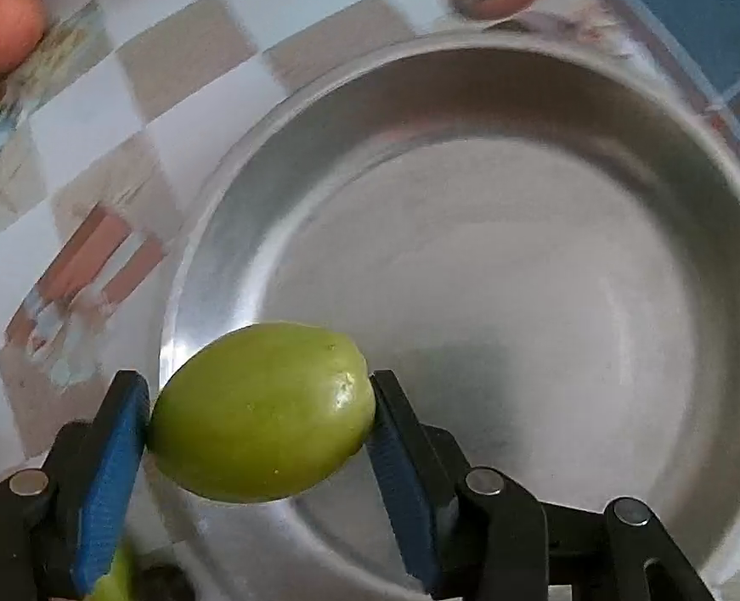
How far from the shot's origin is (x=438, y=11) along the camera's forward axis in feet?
0.70

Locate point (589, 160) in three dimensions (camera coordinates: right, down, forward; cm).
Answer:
(9.0, -5.2, 19.1)

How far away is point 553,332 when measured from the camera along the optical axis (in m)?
0.19

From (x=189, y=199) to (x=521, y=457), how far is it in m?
0.17

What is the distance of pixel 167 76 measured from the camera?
228mm

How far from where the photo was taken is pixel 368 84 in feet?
0.60

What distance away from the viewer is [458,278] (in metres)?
0.20

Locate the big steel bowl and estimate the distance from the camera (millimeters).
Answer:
(550, 143), 194 millimeters

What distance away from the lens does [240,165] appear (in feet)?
0.59

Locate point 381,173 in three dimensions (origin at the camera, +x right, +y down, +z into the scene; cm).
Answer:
(0.6, -5.0, 20.4)

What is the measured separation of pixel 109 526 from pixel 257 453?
0.03m

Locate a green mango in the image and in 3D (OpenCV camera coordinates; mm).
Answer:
(263, 414), at (-20, 22, 97)

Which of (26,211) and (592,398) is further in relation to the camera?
(26,211)

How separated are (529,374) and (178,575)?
0.519 ft

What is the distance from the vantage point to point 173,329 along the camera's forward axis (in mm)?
176

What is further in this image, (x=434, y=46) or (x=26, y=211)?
(x=26, y=211)

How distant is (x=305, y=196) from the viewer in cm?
20.0

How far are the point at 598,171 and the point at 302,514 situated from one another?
175 millimetres
